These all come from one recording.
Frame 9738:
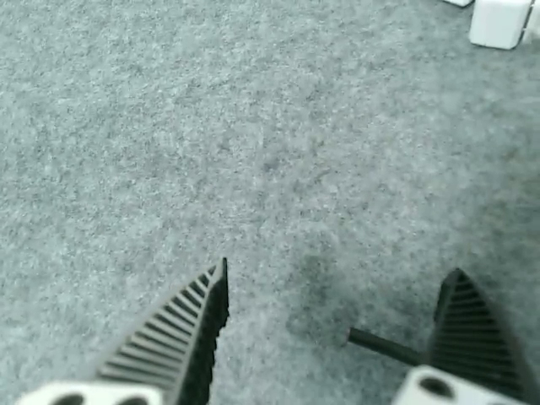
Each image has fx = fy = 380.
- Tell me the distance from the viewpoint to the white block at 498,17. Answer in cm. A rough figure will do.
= 14
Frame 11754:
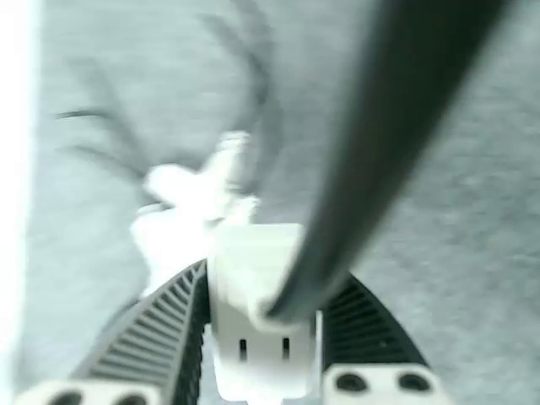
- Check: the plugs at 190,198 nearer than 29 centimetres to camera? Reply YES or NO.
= YES
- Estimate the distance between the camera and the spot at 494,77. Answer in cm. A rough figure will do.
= 16
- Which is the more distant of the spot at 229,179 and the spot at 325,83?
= spot at 229,179
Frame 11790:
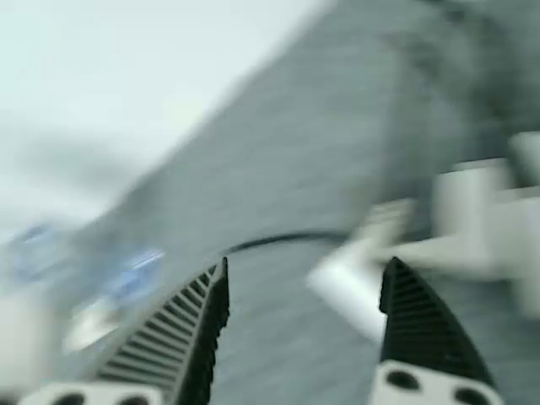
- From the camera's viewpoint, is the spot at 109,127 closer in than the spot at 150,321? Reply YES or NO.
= NO
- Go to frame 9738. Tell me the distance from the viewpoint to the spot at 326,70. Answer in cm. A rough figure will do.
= 16
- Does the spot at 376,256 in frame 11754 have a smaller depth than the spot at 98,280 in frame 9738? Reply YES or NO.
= NO
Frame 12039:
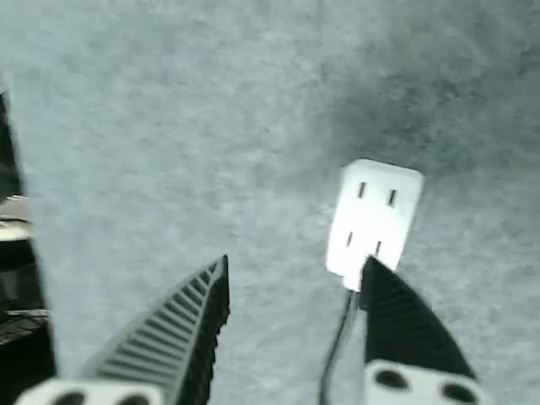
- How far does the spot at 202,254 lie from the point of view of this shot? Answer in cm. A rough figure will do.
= 21
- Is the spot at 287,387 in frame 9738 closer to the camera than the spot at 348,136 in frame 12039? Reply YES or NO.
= YES
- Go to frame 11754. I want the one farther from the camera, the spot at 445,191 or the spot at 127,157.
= spot at 127,157
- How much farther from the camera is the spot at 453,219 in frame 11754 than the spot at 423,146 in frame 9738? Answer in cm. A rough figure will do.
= 3
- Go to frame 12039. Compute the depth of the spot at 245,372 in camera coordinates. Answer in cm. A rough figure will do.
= 21
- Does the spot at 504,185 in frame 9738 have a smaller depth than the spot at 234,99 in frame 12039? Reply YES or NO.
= YES
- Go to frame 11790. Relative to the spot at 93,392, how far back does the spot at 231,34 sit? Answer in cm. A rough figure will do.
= 35
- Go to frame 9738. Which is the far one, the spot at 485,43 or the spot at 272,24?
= spot at 272,24
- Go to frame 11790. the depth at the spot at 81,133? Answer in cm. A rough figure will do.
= 49
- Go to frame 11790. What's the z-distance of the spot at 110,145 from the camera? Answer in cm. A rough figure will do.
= 51
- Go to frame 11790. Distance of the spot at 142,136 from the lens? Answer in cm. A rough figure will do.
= 51
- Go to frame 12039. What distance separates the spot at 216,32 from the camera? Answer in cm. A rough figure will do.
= 17
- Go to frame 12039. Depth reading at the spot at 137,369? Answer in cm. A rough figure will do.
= 8
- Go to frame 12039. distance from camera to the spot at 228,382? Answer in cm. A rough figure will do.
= 22
